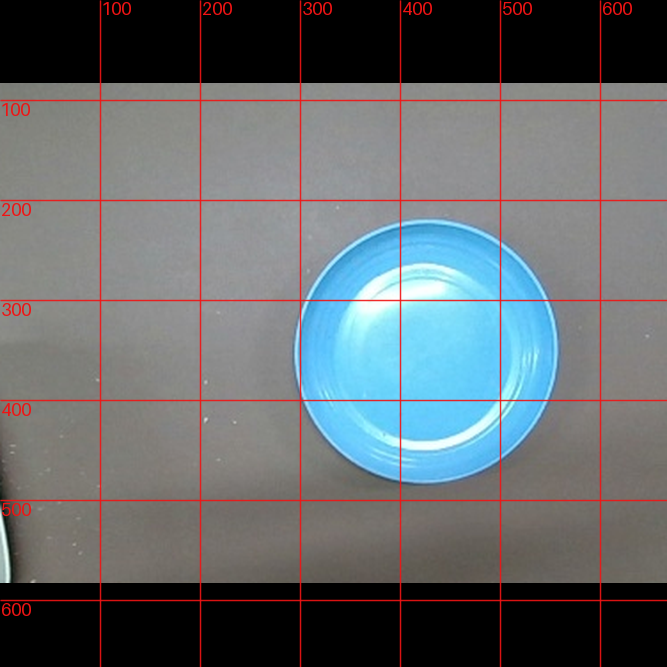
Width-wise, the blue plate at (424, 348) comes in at 20.0 cm.
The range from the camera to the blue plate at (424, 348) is 53.4 cm.
